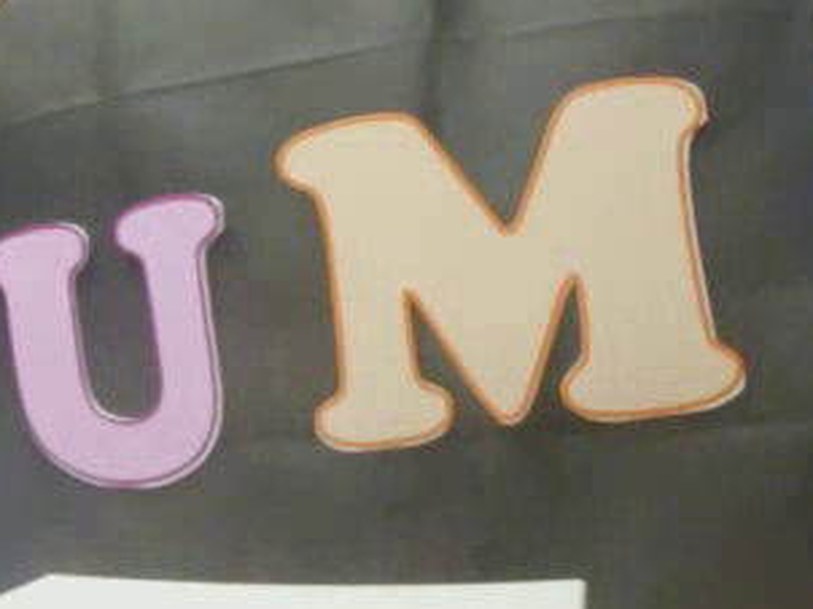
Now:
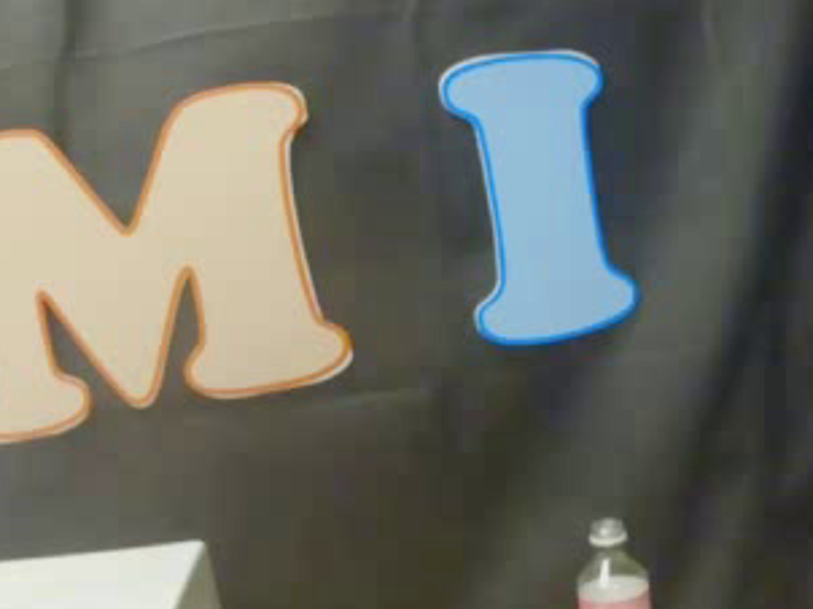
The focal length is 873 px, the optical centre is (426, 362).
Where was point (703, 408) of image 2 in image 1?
out of view
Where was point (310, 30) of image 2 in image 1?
[702, 25]
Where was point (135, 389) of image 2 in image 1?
[505, 403]
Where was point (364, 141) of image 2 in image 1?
[768, 147]
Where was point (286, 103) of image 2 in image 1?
[684, 101]
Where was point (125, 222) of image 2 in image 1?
[506, 219]
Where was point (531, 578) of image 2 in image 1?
out of view
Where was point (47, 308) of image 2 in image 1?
[413, 308]
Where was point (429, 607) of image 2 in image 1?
out of view
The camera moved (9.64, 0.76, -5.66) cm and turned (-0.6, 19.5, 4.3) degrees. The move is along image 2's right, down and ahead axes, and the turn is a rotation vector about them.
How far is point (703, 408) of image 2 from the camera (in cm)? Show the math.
Match in image 1: out of view, so can't triangulate
Depth by eye: about 86.4 cm
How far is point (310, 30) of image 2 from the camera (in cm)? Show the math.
Match in image 1: (702, 25)
Lens distortion: too large to triangulate
Depth by eye: about 85.2 cm
